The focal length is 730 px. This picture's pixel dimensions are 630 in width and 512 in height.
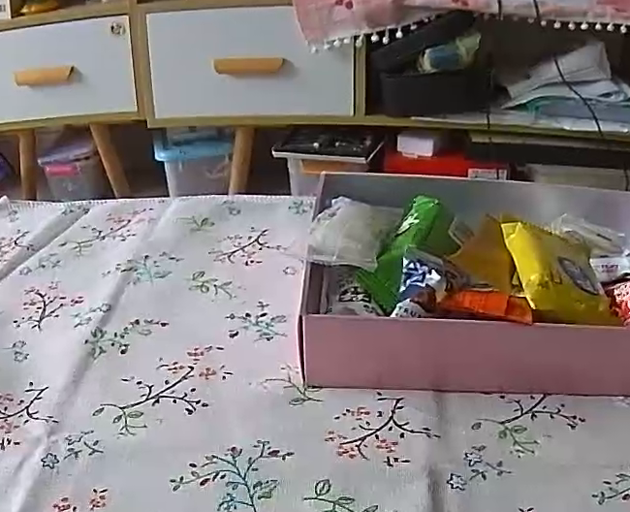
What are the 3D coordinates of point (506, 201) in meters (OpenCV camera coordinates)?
(0.140, -0.043, 0.522)

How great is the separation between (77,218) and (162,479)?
1.040ft

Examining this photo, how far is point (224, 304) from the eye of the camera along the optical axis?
1.490 ft

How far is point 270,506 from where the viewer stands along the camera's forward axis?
0.30 m

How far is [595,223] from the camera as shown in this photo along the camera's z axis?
20.50 inches

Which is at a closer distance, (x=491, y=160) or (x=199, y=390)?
(x=199, y=390)

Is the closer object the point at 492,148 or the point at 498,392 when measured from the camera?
the point at 498,392

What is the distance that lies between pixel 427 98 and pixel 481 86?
93 millimetres

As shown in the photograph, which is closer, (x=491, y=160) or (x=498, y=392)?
(x=498, y=392)

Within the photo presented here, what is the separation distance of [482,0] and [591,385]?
0.90 meters

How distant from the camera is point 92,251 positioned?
20.73 inches

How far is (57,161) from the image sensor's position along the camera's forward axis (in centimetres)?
136.0

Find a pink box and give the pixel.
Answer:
[517,359]

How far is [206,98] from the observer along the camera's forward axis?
124.0 centimetres

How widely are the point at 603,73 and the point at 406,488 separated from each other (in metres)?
1.08

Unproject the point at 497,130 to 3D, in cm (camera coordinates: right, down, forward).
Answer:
(30.6, -22.0, 119.8)

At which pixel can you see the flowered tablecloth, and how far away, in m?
(189,455), 0.330 m

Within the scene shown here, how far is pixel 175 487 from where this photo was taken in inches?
12.36

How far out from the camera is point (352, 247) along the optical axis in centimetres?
40.6
